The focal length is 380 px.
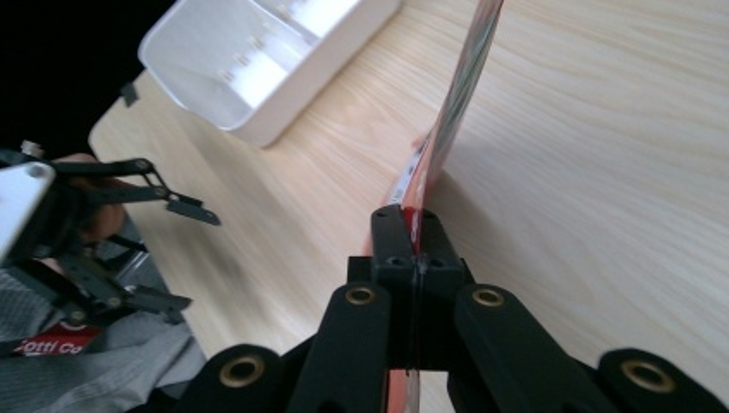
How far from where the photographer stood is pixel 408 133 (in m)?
0.318

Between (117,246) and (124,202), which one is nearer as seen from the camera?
(124,202)

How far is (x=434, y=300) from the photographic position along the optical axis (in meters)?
0.078

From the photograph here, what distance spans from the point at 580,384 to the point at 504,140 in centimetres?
25.6

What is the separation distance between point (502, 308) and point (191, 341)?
40.1 cm

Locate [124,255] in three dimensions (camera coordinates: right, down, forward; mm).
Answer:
(-873, 180, 1355)

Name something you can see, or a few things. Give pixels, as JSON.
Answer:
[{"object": "pouch", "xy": [461, 95]}]

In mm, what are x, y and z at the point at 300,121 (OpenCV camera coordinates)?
(-64, -85, 373)

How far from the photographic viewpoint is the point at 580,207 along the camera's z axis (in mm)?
246

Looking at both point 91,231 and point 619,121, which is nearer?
point 619,121

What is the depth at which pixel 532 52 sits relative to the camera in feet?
0.978

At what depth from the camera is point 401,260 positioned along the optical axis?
8.1cm

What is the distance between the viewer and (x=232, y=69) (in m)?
0.432

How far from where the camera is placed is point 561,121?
0.270 metres

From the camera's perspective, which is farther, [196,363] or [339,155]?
[196,363]

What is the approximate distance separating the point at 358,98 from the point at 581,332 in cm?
25.9

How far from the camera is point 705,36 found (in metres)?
0.251

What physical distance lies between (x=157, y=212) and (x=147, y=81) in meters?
0.217
